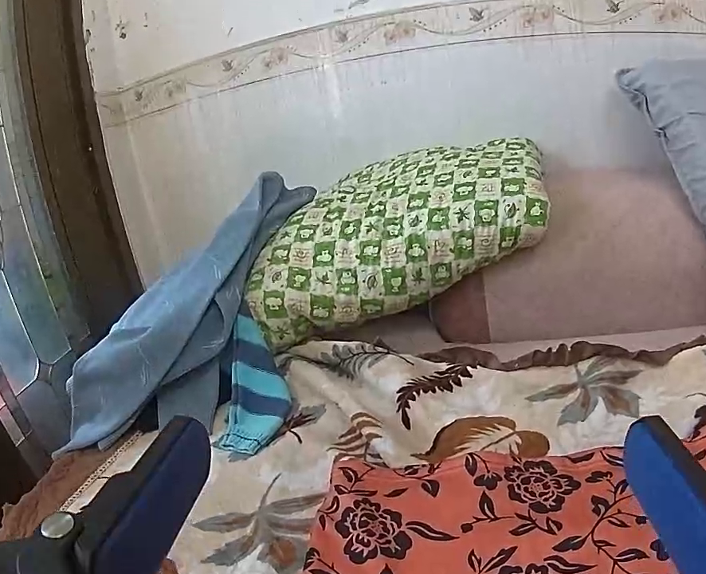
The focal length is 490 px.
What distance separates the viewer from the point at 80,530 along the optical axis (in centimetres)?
7.0

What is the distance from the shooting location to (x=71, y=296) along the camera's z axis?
1.10 m

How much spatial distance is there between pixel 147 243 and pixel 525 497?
1247mm

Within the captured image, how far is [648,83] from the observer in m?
0.75

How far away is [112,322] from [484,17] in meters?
1.20

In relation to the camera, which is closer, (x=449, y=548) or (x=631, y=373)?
(x=449, y=548)

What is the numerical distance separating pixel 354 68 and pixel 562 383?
2.630 feet

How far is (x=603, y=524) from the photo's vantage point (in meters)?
0.37

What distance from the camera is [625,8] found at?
801 millimetres

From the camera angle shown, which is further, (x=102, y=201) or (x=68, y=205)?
(x=102, y=201)

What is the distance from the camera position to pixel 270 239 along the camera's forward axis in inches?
33.20

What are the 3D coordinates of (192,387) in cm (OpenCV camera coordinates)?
(-24.8, 15.3, 71.1)

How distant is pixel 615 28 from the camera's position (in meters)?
0.82

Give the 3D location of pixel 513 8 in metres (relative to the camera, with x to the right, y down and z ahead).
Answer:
(0.326, -0.596, 0.878)

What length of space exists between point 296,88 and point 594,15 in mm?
696

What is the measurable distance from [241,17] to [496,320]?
3.022 ft

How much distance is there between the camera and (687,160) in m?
0.68

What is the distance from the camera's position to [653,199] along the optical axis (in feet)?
2.46

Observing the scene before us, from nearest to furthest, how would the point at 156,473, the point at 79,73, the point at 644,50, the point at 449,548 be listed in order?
the point at 156,473 < the point at 449,548 < the point at 644,50 < the point at 79,73

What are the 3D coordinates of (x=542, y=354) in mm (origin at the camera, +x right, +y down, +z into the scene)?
(267, 97, 653)

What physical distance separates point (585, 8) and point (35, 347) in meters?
1.45

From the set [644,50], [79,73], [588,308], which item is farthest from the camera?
[79,73]

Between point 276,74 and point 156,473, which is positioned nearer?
point 156,473
